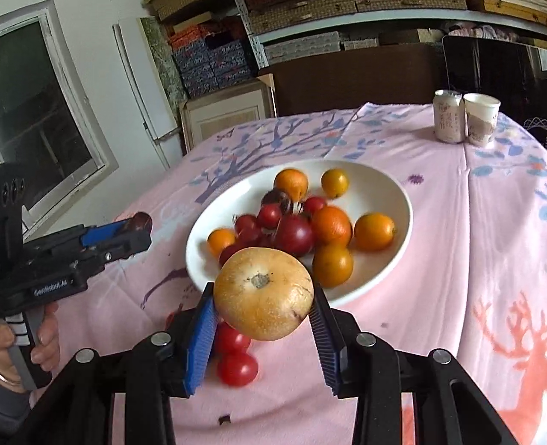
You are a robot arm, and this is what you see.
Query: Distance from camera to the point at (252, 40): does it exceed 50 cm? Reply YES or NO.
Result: YES
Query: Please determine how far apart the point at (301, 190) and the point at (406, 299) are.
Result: approximately 18.9 cm
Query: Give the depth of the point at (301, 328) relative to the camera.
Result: approximately 21.6 cm
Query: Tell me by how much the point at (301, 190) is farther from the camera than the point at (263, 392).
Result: approximately 16.0 cm
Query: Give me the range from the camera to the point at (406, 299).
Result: approximately 20.4 cm
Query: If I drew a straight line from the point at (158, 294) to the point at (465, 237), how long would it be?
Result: approximately 36.4 cm
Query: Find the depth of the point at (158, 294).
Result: approximately 29.8 cm
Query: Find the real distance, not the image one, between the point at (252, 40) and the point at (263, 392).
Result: approximately 146.4 cm
